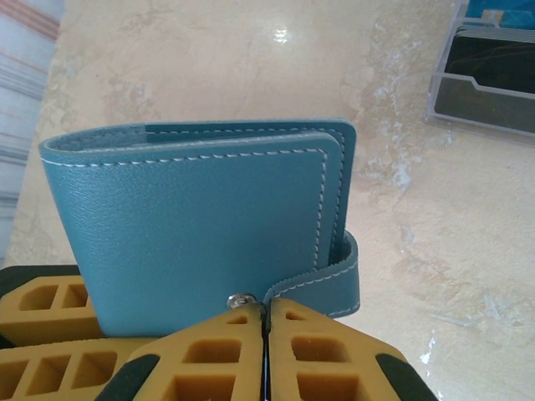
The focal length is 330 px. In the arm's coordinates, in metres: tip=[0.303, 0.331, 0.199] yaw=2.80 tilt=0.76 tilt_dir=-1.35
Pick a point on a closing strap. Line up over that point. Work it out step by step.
Closing strap: pixel (334, 276)
Going straight down, the gripper lands at: (377, 275)
Offset right in the picture: about 0.018 m (measured parallel to the ground, though from here the point appears left of the landing spot)
Offset up in the picture: about 0.012 m
Picture right, in the arm's axes = (cos(yaw), sin(yaw)) = (cos(2.80), sin(2.80)) = (-0.942, 0.335)
Picture up, in the arm's axes = (-sin(yaw), cos(yaw)) = (-0.335, -0.942)
Move = offset right * picture right + offset up * picture up = 0.018 * (-0.942, 0.335) + 0.012 * (-0.335, -0.942) = (-0.021, -0.005) m
Goal = tip + move = (0.303, 0.331) + (-0.021, -0.005) = (0.282, 0.326) m
Length of the move = sqrt((-0.021)^2 + (-0.005)^2) = 0.022 m
Already lined up (within 0.02 m)? 0.022 >= 0.02, so no
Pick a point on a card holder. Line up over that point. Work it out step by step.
Card holder: pixel (201, 210)
Going straight down, the gripper lands at: (377, 275)
Offset right in the picture: about -0.005 m
Offset up in the picture: about 0.028 m
Picture right, in the arm's axes = (cos(yaw), sin(yaw)) = (cos(2.80), sin(2.80)) = (-0.942, 0.335)
Picture up, in the arm's axes = (-sin(yaw), cos(yaw)) = (-0.335, -0.942)
Move = offset right * picture right + offset up * picture up = -0.005 * (-0.942, 0.335) + 0.028 * (-0.335, -0.942) = (-0.005, -0.028) m
Goal = tip + move = (0.303, 0.331) + (-0.005, -0.028) = (0.298, 0.303) m
Length of the move = sqrt((-0.005)^2 + (-0.028)^2) = 0.028 m
Already lined up (within 0.02 m)? 0.028 >= 0.02, so no
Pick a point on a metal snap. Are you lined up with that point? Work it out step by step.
Metal snap: pixel (241, 299)
Going straight down, the gripper lands at: (377, 275)
Offset right in the picture: about -0.006 m
Offset up in the picture: about 0.005 m (measured parallel to the ground, though from here the point appears below the landing spot)
Picture right, in the arm's axes = (cos(yaw), sin(yaw)) = (cos(2.80), sin(2.80)) = (-0.942, 0.335)
Picture up, in the arm's axes = (-sin(yaw), cos(yaw)) = (-0.335, -0.942)
Move = offset right * picture right + offset up * picture up = -0.006 * (-0.942, 0.335) + 0.005 * (-0.335, -0.942) = (0.004, -0.007) m
Goal = tip + move = (0.303, 0.331) + (0.004, -0.007) = (0.307, 0.324) m
Length of the move = sqrt(0.004^2 + (-0.007)^2) = 0.008 m
Lined up (within 0.02 m)? 0.008 < 0.02, so yes
